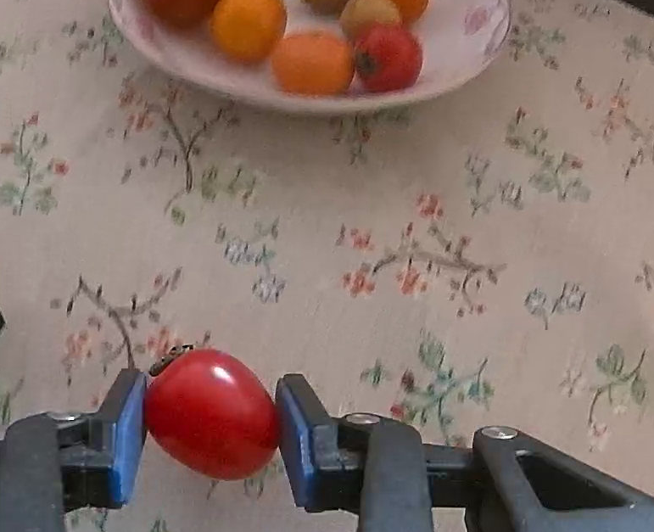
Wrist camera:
1. The spot at pixel (404,108) — depth, in cm?
~26.5cm
2. I'm trying to figure out if the spot at pixel (263,236) or the spot at pixel (254,485) is closer to the camera. Which?
The spot at pixel (254,485)
3. Report the depth value at the spot at pixel (143,503). (in cm)
~17.3cm
4. The spot at pixel (400,193) or the spot at pixel (169,335): which one is farther away from the camera?
The spot at pixel (400,193)
5. I want to know how far the spot at pixel (169,335) is from the spot at pixel (254,485). (in cm)
~5.7cm
6. Estimate the real-world distance between the spot at pixel (404,108) and the spot at pixel (143,503). (in cm)
~18.7cm
7. Let me know the depth of the spot at pixel (257,93). (in cm)
~21.8cm
